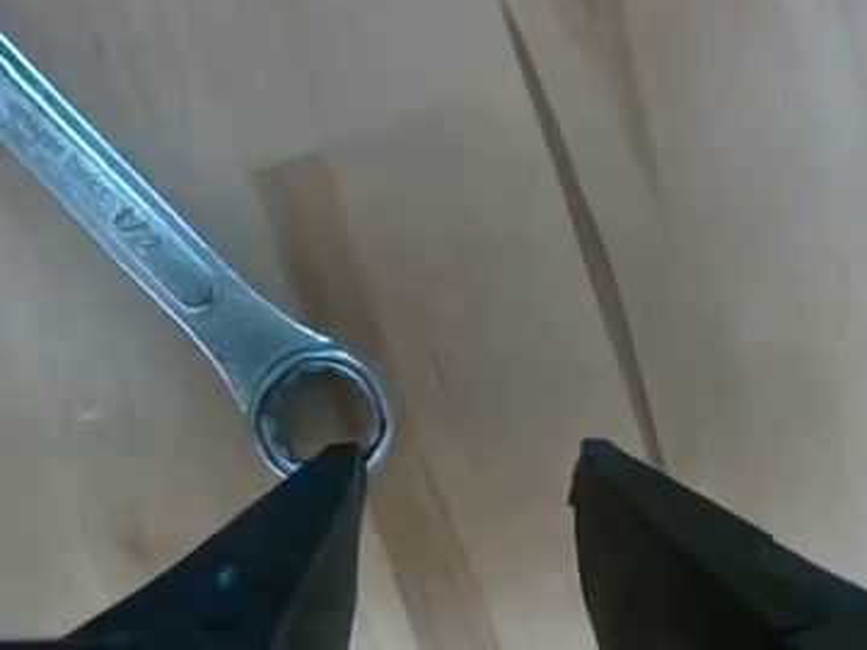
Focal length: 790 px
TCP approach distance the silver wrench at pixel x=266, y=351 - 0.4 in
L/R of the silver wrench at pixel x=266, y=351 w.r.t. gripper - Left
